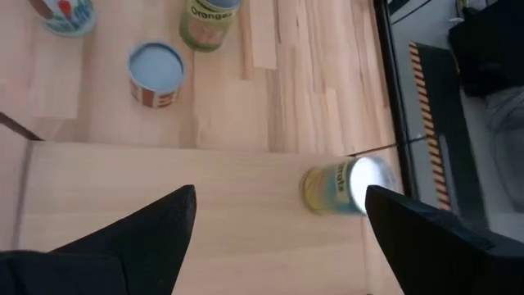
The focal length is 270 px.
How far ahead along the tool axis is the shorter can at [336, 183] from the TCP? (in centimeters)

approximately 16.7cm

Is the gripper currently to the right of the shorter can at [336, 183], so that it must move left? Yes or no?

no

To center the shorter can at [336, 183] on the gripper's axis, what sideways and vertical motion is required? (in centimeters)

7.4cm to the right and 8.4cm down

